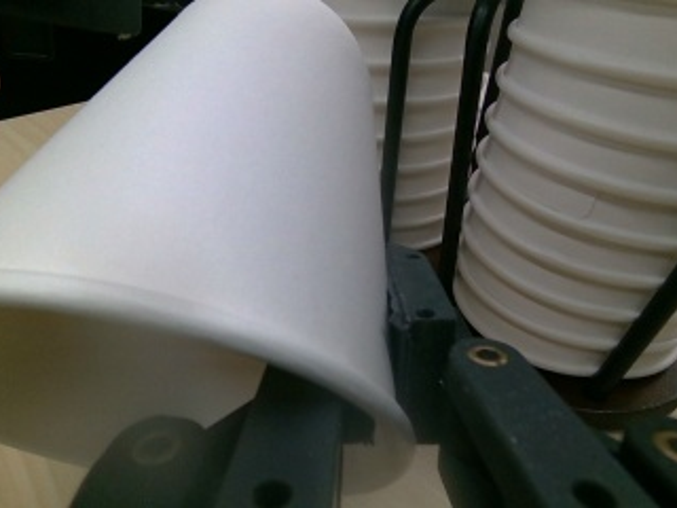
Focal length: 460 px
How far away from the viewer does the spot at pixel (x=367, y=45) sit? Answer: 17.0 cm
How far away from the viewer does the spot at pixel (x=474, y=81) sit? Answer: 14.7 cm
How far away from the viewer does the spot at pixel (x=570, y=197) sit? Answer: 13.2 cm
How far away from the viewer does the spot at pixel (x=208, y=81) sit? Answer: 8.2 cm
How far away from the viewer does the spot at pixel (x=168, y=62) sit? Answer: 8.7 cm
How far away from the viewer does the spot at pixel (x=360, y=322) sit? Answer: 7.2 cm
How far do you reckon the spot at pixel (x=360, y=322) is from the spot at pixel (x=570, y=197)? Answer: 9.1 cm
Say how far the spot at pixel (x=474, y=81) is from the spot at pixel (x=208, y=81). Answer: 9.6 cm
